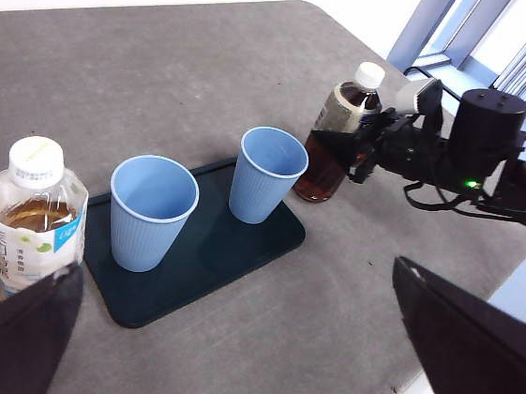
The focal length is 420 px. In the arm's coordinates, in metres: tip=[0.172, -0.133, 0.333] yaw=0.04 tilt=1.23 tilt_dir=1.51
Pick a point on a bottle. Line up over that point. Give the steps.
Bottle: pixel (36, 199)
Where the gripper would land: below the image
Gap right in the image ≈ -0.104 m
Gap up in the image ≈ 0.122 m
Image right, in the arm's axes = (cos(yaw), sin(yaw)) = (cos(0.04), sin(0.04)) = (0.999, 0.040)
Image up, in the arm's axes = (-sin(yaw), cos(yaw)) = (-0.040, 0.999)
Move = gap right · image right + gap up · image up = -0.104 · (0.999, 0.040) + 0.122 · (-0.040, 0.999) = (-0.109, 0.118) m
Target = tip + move = (0.172, -0.133) + (-0.109, 0.118) = (0.063, -0.015) m
Distance to move = √((-0.109)² + 0.118²) = 0.161 m
Lined up before the move (within 0.02 m)? 0.161 ≥ 0.02, so no
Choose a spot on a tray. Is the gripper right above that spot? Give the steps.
Tray: pixel (217, 249)
Where the gripper would land: below the image
Gap right in the image ≈ 0.052 m
Gap up in the image ≈ 0.251 m
Image right, in the arm's axes = (cos(yaw), sin(yaw)) = (cos(0.04), sin(0.04)) = (0.999, 0.040)
Image up, in the arm's axes = (-sin(yaw), cos(yaw)) = (-0.040, 0.999)
Move = gap right · image right + gap up · image up = 0.052 · (0.999, 0.040) + 0.251 · (-0.040, 0.999) = (0.042, 0.253) m
Target = tip + move = (0.172, -0.133) + (0.042, 0.253) = (0.214, 0.120) m
Distance to move = √(0.042² + 0.253²) = 0.256 m
Lined up (within 0.02 m)? 0.256 ≥ 0.02, so no
